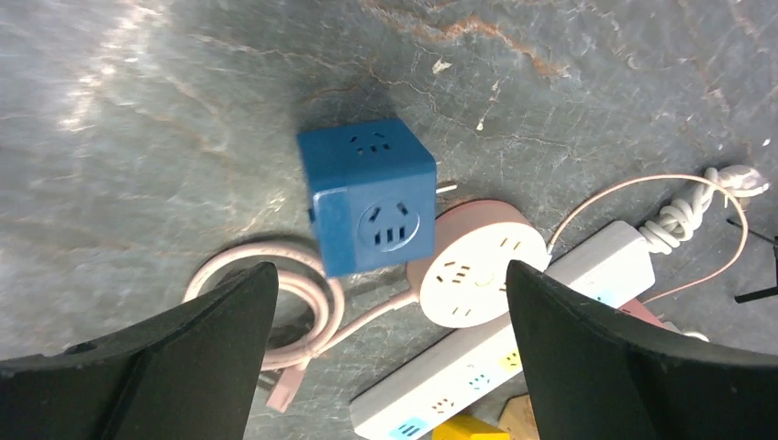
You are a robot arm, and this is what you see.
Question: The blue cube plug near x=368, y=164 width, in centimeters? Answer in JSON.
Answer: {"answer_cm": 5.8}

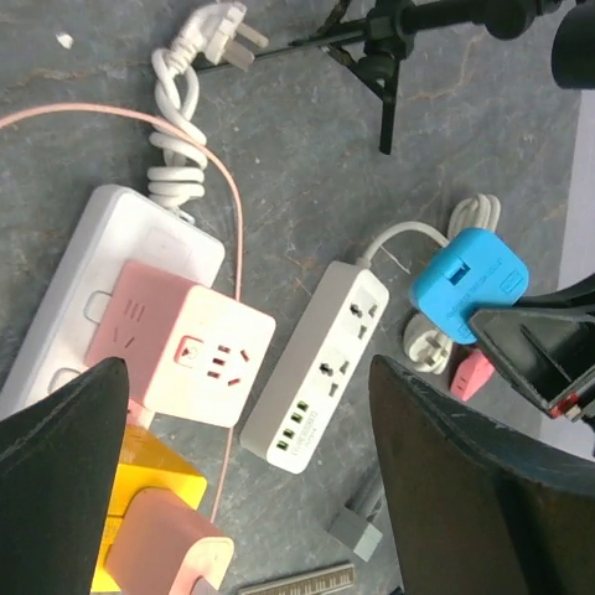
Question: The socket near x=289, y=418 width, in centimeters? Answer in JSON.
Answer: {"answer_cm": 5.5}

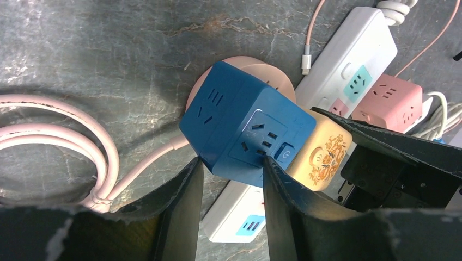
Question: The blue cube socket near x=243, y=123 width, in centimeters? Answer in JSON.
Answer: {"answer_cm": 7.6}

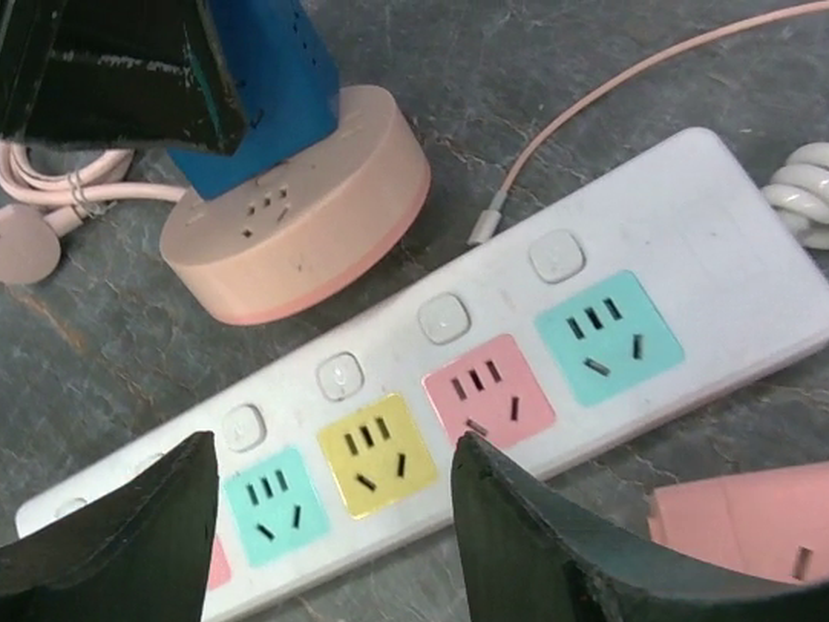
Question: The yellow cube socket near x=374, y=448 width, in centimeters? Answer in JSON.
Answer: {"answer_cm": 3.3}

